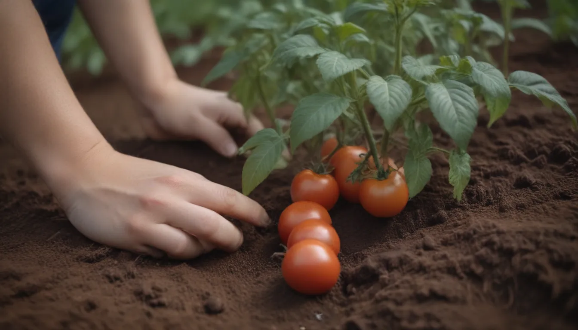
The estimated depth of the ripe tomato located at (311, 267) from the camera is 56.2 cm.
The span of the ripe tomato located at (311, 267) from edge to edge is 4.6 cm.
